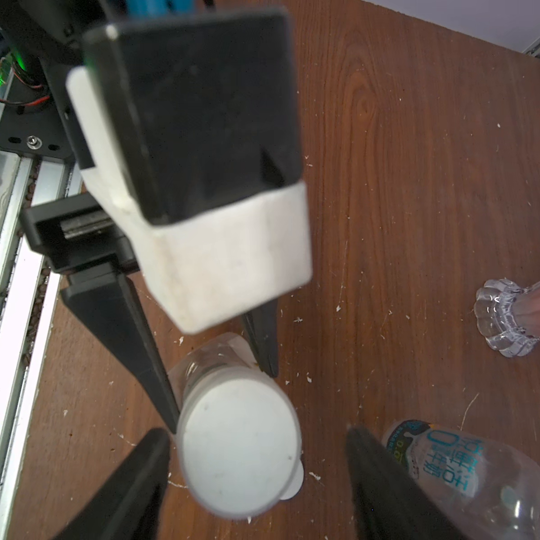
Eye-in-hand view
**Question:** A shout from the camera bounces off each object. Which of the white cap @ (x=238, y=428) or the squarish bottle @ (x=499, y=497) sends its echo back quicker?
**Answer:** the white cap

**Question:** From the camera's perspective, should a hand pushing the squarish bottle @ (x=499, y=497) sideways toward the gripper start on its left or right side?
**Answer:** right

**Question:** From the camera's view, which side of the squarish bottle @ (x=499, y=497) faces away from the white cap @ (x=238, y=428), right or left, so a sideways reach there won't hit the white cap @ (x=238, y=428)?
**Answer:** right

